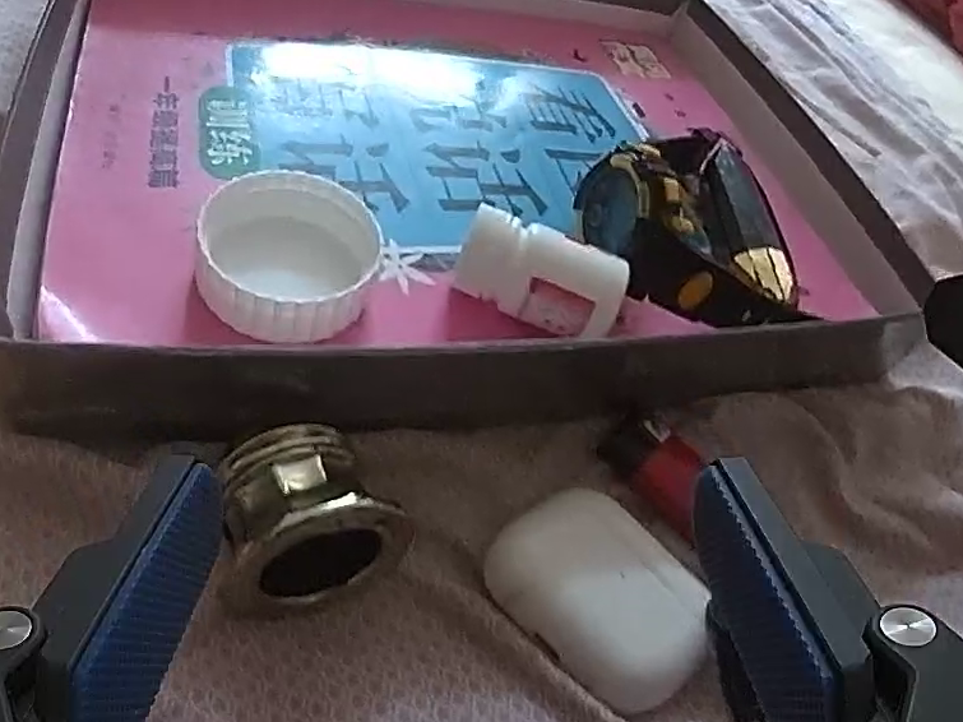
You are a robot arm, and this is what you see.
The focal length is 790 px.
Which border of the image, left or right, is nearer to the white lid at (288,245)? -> left
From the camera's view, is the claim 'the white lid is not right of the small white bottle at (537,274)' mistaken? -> no
